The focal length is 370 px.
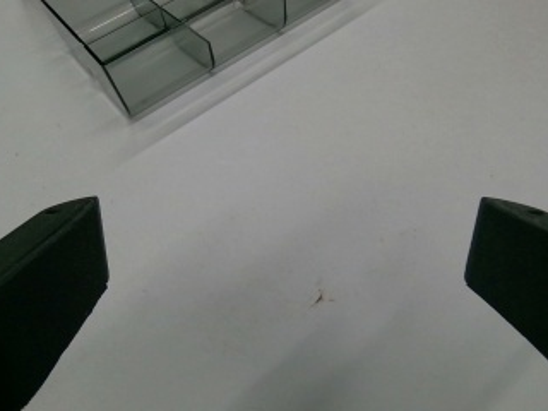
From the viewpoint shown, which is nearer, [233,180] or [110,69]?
[233,180]

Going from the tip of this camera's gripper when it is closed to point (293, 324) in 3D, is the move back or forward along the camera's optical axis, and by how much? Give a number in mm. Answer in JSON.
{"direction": "forward", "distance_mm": 39}

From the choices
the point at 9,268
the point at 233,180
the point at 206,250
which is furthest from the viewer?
the point at 233,180

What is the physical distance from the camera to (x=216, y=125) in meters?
0.21

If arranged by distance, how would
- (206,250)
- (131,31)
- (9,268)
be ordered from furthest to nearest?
(131,31) → (206,250) → (9,268)

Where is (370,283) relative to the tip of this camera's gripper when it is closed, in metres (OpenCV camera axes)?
(0.035, 0.031, 0.046)

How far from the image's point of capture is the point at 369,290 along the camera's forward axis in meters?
0.16

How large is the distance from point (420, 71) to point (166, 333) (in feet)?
0.66

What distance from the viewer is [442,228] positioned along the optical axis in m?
0.17

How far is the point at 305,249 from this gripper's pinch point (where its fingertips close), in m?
0.06

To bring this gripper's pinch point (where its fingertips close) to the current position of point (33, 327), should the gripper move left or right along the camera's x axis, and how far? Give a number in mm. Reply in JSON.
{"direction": "left", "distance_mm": 49}

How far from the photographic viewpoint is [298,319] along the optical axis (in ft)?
0.50

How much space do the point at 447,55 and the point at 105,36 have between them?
0.786 feet

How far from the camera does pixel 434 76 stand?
22.1 centimetres

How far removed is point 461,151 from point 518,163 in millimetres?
26

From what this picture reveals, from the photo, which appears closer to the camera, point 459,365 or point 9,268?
point 9,268

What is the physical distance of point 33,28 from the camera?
0.966ft

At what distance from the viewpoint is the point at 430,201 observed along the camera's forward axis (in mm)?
176

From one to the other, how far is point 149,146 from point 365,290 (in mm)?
141

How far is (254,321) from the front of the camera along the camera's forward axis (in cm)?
15.3

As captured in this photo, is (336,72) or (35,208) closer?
(35,208)

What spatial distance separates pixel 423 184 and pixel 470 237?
1.27 inches

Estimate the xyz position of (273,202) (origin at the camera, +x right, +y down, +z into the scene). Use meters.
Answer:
(-0.001, -0.001, 0.183)

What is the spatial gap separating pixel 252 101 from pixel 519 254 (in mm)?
172

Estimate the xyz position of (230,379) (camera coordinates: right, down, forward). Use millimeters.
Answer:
(-17, 67, 142)

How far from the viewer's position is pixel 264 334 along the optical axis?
15.0 centimetres

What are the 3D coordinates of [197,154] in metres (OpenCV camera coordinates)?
(-0.042, -0.028, 0.205)
